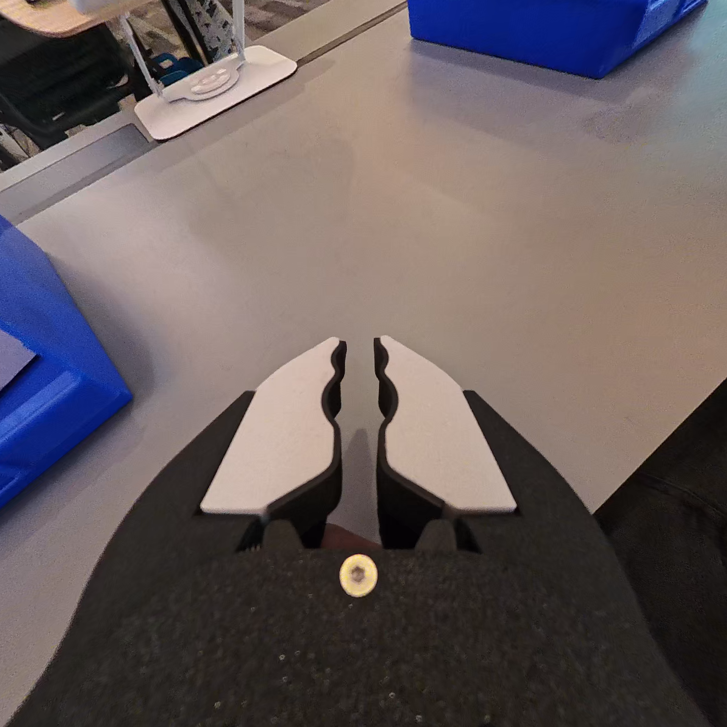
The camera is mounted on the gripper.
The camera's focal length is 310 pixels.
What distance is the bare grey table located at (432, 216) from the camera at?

The estimated depth of the bare grey table located at (432, 216) from the camera is 9.9 in.

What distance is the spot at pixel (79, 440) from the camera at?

The estimated depth of the spot at pixel (79, 440) from the camera is 8.1 in.

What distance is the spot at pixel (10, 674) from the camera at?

The estimated depth of the spot at pixel (10, 674) from the camera is 6.1 in.

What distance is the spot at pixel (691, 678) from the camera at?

The estimated depth of the spot at pixel (691, 678) from the camera is 6.4 in.

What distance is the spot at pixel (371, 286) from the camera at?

The estimated depth of the spot at pixel (371, 286) from the camera is 9.0 in.

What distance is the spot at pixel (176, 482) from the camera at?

The estimated depth of the spot at pixel (176, 482) from the camera is 2.7 in.

